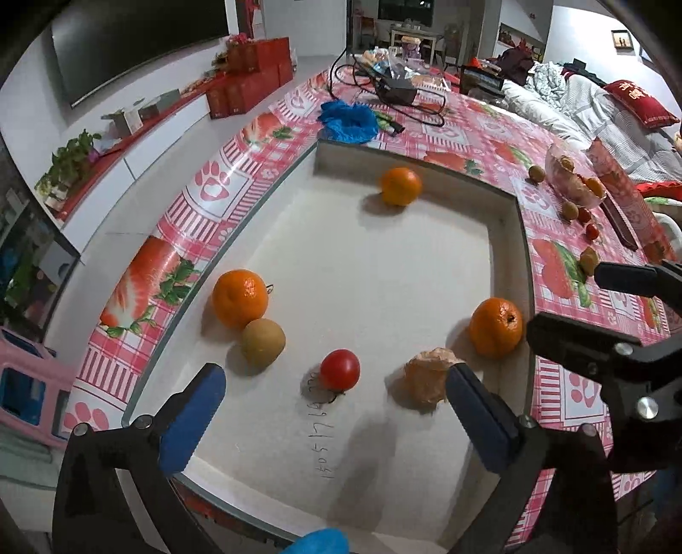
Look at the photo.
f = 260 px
lens-to-kiwi at (263, 342) distance = 13.4 cm
lens-to-red tomato at (340, 369) distance = 12.8 cm
lens-to-grey tray at (507, 239) distance = 19.3 cm
lens-to-point at (480, 329) distance = 13.9 cm
lens-to-pale peeled fruit at (426, 379) distance = 12.5 cm
